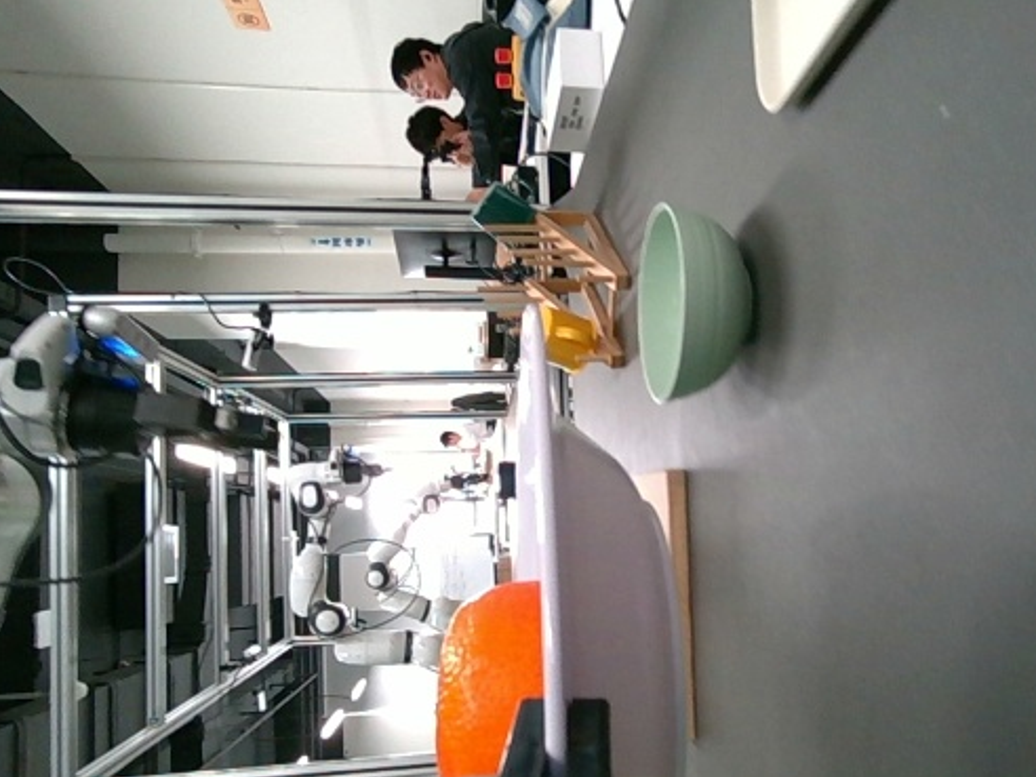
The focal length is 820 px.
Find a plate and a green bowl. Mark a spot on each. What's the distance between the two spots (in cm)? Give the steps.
Plate: at (809, 5), depth ≈ 42.4 cm
Green bowl: at (695, 297), depth ≈ 49.4 cm
Offset in the image plane ≈ 14.9 cm
Depth offset = 49.4 - 42.4 = 7.0 cm
Total distance = sqrt(offset in the image plane^2 + depth offset^2) = sqrt(14.9^2 + 7.0^2) = 16.5 cm
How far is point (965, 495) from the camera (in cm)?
31.1
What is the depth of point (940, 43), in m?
0.319
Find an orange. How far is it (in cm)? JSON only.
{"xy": [491, 647], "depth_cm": 21.2}
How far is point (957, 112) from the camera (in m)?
0.309
